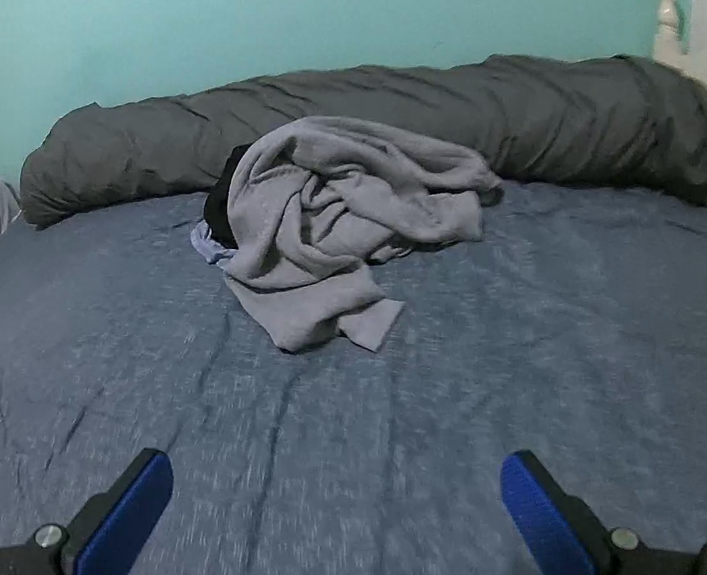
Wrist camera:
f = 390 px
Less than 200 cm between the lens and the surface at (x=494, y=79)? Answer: yes
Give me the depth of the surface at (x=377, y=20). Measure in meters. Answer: 0.811 m
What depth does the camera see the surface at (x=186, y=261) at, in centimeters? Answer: 61.1 cm
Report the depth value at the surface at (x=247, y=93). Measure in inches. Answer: 32.4 in
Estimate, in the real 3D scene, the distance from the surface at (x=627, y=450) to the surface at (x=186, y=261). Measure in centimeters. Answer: 66.3 cm
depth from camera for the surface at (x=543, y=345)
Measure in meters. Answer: 0.415 m
